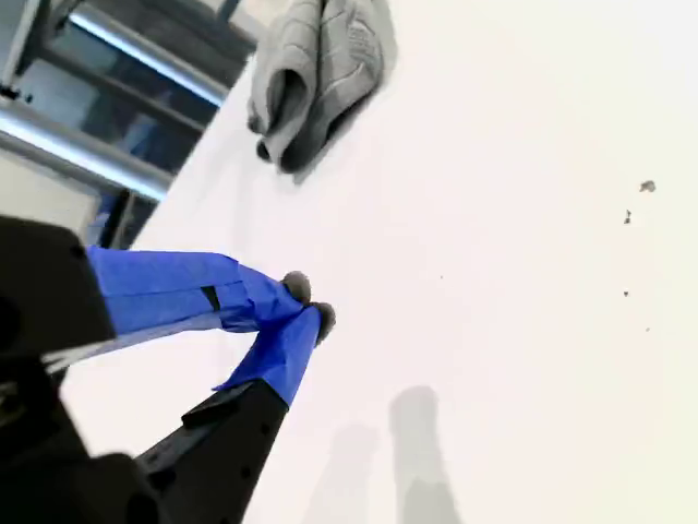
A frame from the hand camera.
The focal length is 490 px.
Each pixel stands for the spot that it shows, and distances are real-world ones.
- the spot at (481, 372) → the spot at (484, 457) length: 19 mm
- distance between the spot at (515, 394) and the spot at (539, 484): 19 mm
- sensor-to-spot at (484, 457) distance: 110 mm
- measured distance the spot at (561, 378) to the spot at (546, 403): 6 mm
